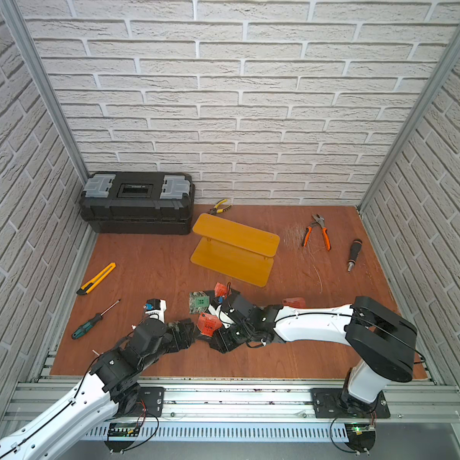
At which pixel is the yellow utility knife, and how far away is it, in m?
(86, 288), 0.961 m
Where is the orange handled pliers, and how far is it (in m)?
(318, 220), 1.167 m
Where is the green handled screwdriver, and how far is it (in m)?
(82, 329), 0.858 m
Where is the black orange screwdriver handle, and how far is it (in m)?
(356, 247), 1.078 m
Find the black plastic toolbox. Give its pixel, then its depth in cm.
(122, 201), 100.7 cm
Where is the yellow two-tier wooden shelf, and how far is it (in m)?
(227, 247), 0.942 m
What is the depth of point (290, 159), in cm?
108.9
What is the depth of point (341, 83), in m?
0.87
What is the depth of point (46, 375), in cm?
81.6
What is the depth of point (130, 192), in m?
1.03
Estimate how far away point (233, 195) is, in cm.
123.0
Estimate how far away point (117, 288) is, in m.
0.97
